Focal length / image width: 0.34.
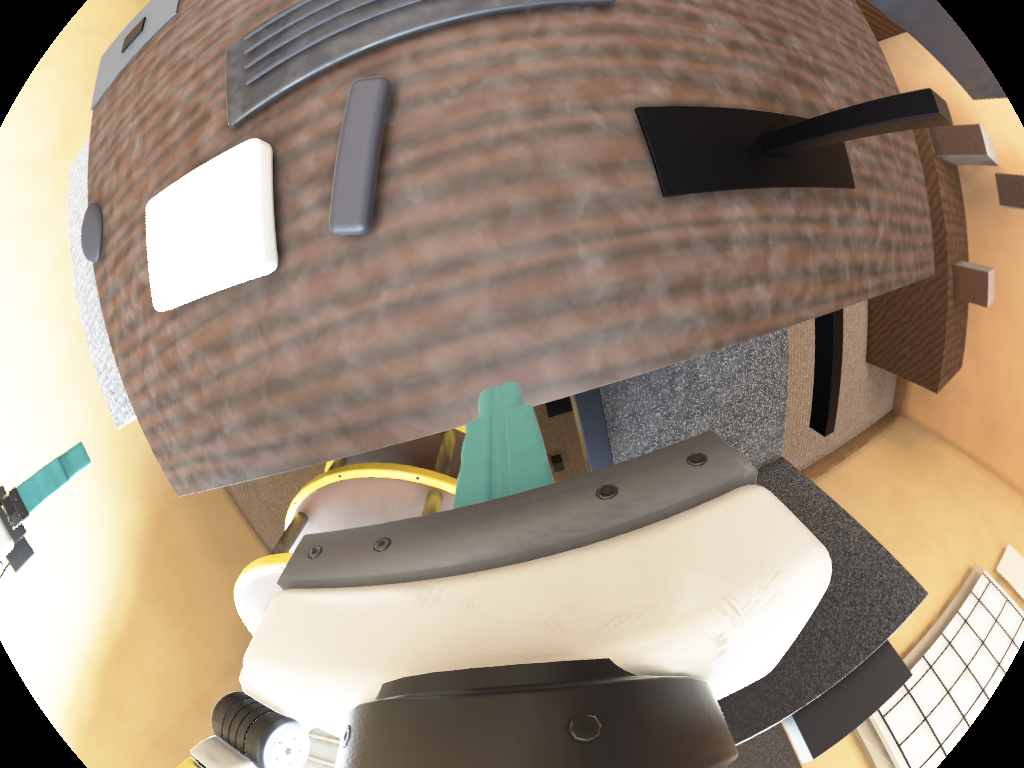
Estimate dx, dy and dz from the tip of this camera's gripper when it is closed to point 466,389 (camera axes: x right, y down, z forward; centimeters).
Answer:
(-5.1, -0.5, 22.9)

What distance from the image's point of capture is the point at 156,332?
0.357 metres

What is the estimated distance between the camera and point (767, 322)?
40.1 centimetres

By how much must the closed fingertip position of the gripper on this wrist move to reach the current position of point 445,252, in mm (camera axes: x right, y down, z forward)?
(-70, -158, 175)

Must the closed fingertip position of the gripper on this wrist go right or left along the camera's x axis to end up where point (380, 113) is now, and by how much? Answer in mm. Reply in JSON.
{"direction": "left", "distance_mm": 141}

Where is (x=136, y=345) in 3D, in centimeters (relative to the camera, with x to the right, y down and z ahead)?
(-69.0, -7.1, 35.9)

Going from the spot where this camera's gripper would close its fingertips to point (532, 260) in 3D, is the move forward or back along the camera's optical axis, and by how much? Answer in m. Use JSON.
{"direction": "forward", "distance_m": 0.183}

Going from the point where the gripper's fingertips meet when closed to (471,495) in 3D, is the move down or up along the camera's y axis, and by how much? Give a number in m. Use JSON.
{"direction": "down", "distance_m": 0.021}

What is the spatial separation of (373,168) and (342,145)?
1.95 inches

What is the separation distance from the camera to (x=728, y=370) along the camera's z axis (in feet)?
2.091

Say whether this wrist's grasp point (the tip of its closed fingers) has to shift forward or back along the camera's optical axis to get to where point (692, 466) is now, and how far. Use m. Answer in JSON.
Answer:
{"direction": "back", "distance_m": 0.122}

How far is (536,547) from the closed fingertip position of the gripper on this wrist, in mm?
129

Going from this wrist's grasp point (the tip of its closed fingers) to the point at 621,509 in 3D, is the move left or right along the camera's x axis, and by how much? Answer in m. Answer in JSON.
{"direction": "right", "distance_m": 0.024}

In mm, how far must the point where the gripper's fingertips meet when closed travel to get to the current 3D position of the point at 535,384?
233

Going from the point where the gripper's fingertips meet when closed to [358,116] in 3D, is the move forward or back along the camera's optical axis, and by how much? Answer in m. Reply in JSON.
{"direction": "forward", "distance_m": 0.088}

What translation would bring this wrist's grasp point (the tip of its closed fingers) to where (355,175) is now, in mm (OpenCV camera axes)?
(-164, -236, 112)

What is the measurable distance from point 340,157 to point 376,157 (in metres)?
0.042

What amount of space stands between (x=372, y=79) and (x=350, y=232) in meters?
0.190

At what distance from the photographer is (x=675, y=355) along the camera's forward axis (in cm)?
41.2

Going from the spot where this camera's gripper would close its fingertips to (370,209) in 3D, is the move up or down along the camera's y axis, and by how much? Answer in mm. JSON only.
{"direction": "up", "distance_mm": 202}
